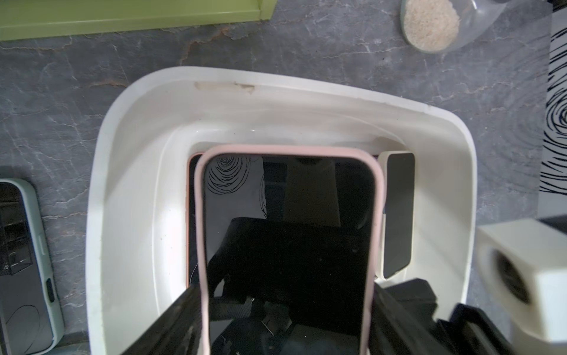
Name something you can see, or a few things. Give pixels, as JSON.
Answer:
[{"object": "raised phone", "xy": [288, 200]}]

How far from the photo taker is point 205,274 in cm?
8.8

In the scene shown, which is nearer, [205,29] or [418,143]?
[205,29]

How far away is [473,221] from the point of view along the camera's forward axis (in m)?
0.227

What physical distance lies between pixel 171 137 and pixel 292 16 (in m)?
0.189

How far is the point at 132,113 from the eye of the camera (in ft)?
0.430

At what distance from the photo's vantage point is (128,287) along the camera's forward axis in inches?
6.23

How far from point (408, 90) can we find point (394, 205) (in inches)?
6.39

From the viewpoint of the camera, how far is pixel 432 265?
26.2 centimetres

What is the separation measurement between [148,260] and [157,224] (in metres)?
0.031

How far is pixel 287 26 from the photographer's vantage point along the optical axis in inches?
9.08

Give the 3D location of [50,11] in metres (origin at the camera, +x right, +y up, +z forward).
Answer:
(-0.185, 0.126, 0.159)

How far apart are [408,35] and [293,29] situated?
6.33 inches

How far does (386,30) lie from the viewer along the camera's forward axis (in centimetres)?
26.8

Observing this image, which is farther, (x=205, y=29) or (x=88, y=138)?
(x=205, y=29)

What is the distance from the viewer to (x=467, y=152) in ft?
0.721

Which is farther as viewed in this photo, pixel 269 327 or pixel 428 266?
pixel 428 266

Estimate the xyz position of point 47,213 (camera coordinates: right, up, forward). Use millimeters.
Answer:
(-214, -29, 181)
